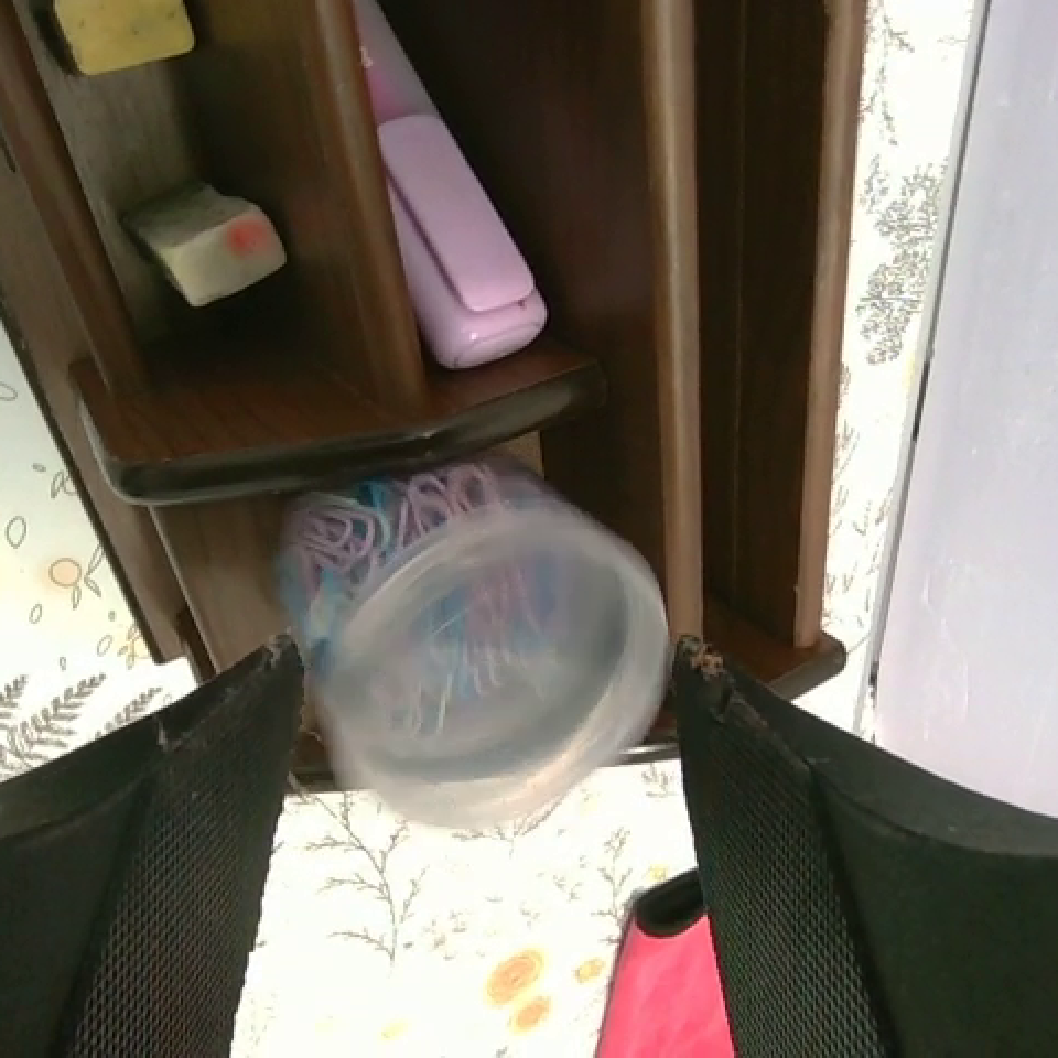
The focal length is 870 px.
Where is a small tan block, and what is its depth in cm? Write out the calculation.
Pixel: (111, 34)
Edge pixels: (60, 37), (192, 37)
Apparent size = 192 − 60 = 132 px
Actual size ≈ 2.2 cm
Distance from the camera = focal length × actual size ÷ apparent size = 870 × 2.2 ÷ 132 = 14.5 cm
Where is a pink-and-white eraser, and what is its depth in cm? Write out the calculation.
Pixel: (214, 243)
Edge pixels: (161, 264), (264, 212)
Apparent size = √((264 − 161)² + (264 − 212)²) = 115 px
Actual size ≈ 2.1 cm
Distance from the camera = focal length × actual size ÷ apparent size = 870 × 2.1 ÷ 115 = 15.9 cm
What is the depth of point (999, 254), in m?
0.377
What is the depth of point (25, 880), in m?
0.063
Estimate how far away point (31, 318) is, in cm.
19.7
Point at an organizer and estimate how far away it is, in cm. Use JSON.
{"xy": [660, 144], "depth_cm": 12.8}
